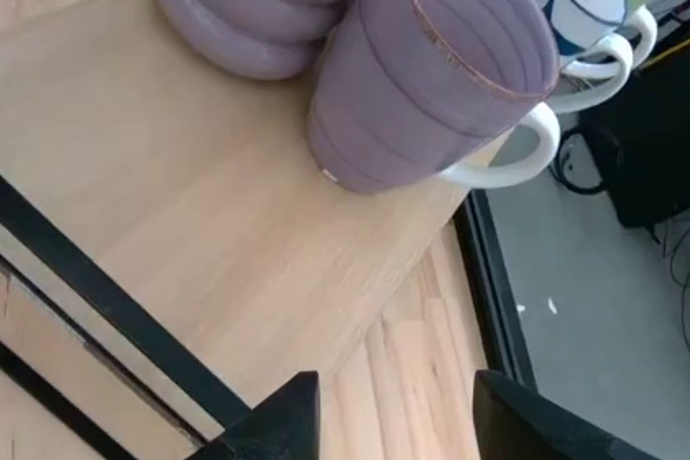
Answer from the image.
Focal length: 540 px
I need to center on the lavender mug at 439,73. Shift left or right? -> right
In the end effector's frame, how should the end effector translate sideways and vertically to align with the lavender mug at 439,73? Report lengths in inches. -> 0.8 inches right / 2.6 inches up
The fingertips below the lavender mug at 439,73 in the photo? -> yes
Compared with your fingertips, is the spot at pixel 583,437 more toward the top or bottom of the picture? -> bottom
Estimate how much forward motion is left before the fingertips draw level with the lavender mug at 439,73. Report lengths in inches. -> 4.6 inches
